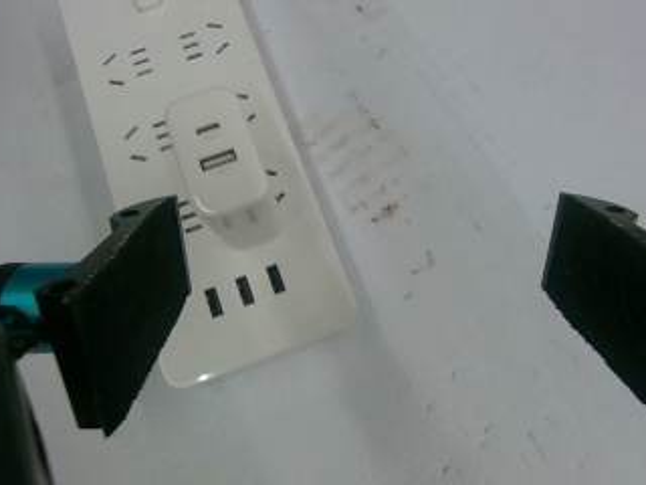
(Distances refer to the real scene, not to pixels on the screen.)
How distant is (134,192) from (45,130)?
0.087 meters

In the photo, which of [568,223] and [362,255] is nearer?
[568,223]

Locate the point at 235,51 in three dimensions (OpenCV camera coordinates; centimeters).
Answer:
(-4.3, -9.4, 21.6)

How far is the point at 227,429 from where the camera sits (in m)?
0.203

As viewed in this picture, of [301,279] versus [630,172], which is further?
[630,172]

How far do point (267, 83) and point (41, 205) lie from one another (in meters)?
0.134

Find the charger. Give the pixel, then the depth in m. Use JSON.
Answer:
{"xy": [221, 176], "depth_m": 0.181}

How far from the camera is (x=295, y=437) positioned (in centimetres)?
20.2

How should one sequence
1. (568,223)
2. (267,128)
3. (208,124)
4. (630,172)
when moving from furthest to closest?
1. (630,172)
2. (267,128)
3. (208,124)
4. (568,223)

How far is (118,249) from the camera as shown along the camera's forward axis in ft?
0.256

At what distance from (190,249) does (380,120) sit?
123 millimetres

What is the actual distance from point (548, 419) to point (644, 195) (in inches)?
5.06

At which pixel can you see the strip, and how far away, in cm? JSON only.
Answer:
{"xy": [156, 91], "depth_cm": 21.2}

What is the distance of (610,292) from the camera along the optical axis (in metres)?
0.084

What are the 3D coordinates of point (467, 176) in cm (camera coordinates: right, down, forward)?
(7.7, -3.5, 23.1)

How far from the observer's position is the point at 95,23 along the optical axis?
22.1 cm

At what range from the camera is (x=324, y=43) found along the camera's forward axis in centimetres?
25.1

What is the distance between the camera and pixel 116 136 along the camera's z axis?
0.207 metres

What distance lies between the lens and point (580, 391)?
205 millimetres
